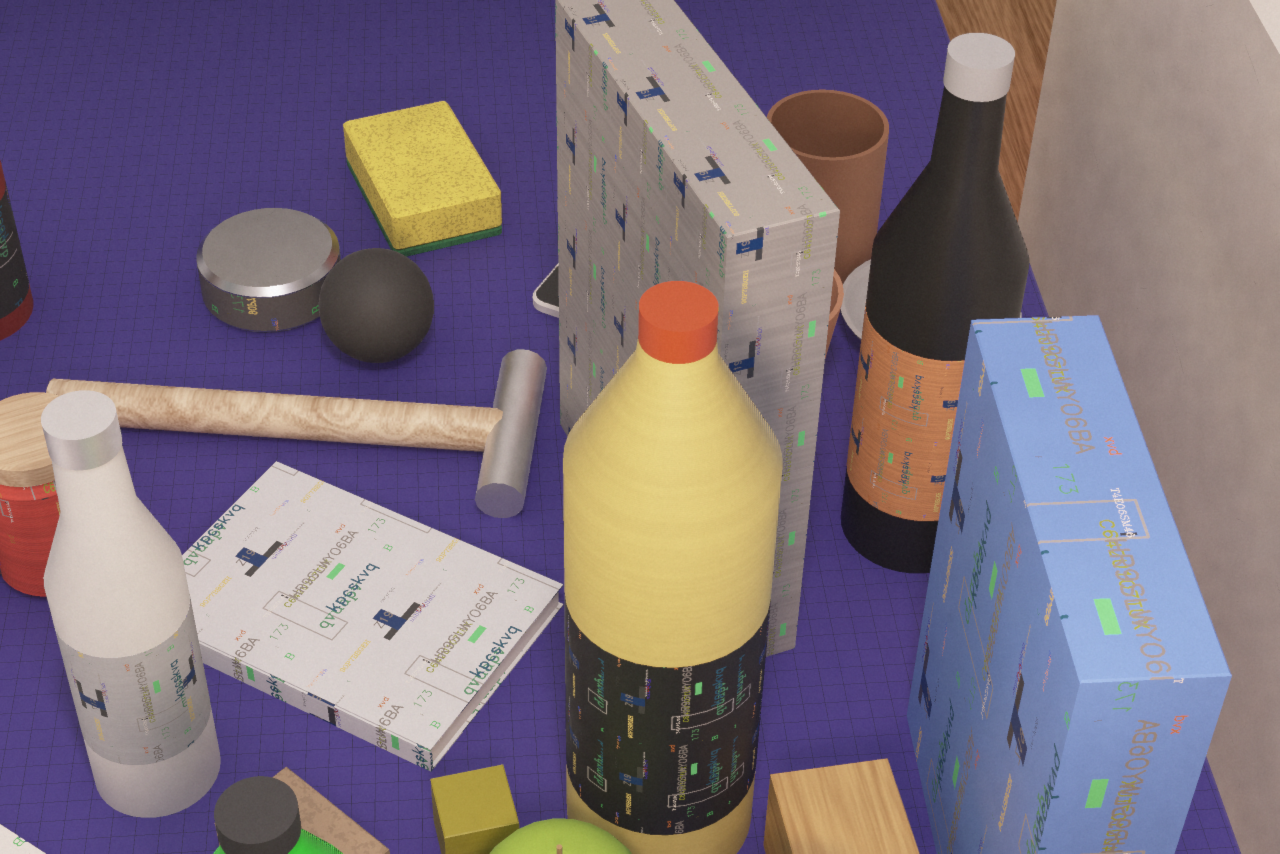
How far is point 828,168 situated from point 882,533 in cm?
23.8

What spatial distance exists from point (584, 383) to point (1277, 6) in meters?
0.480

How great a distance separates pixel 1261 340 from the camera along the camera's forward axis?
4.091ft

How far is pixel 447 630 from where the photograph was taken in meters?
1.054

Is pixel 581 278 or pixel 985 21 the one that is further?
pixel 985 21

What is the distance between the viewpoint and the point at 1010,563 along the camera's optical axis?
32.01 inches

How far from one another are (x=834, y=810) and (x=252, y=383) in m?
0.465

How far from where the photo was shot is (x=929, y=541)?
3.588 ft

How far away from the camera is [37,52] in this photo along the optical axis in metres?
1.462

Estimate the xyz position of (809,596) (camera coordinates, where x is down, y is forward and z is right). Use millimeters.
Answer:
(89, 1097, 89)

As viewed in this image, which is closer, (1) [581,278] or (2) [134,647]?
(2) [134,647]

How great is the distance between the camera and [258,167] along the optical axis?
136.7 centimetres

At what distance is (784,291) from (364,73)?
0.636 meters

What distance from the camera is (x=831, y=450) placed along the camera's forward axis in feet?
3.868

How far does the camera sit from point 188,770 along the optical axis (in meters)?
0.976

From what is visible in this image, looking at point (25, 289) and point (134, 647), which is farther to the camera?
point (25, 289)

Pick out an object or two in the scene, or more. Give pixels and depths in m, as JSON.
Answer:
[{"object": "bottle", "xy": [668, 588], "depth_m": 0.824}, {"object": "box", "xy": [1058, 614], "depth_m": 0.745}]

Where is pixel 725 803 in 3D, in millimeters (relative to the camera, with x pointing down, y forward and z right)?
(169, 936, 38)
